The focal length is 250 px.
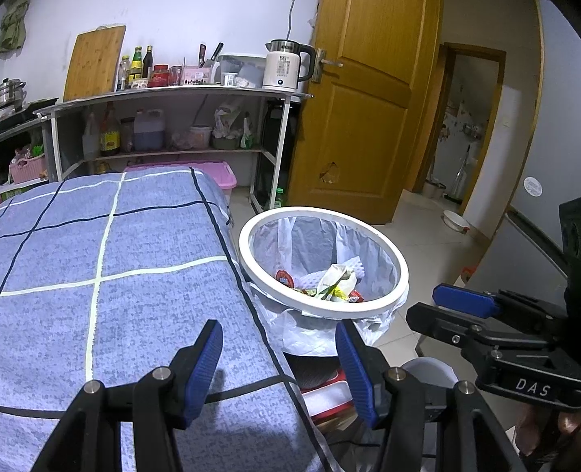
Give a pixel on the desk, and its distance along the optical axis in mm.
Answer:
[78, 273], 211 mm

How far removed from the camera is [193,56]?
39.80 inches

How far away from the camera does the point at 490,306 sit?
14.0 centimetres

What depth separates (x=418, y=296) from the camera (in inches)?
43.36

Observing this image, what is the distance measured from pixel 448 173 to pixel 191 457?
3.589m

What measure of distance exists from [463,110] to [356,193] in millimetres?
2527

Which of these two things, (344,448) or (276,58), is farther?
(276,58)

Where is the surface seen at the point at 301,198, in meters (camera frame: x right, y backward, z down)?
(0.058, -1.357, -0.207)

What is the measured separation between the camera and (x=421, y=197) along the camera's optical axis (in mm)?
2617

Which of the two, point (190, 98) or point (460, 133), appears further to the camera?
point (460, 133)

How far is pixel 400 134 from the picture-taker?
4.394 ft

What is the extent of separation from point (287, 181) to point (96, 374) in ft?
4.120

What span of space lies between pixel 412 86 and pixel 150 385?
64.43 inches

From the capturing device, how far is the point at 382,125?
1272mm

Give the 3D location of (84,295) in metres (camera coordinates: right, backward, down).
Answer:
(-0.215, -0.191, 0.057)

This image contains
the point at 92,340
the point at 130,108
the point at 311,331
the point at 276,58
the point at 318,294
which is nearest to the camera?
the point at 92,340

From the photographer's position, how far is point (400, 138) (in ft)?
4.435

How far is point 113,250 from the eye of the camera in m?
0.254
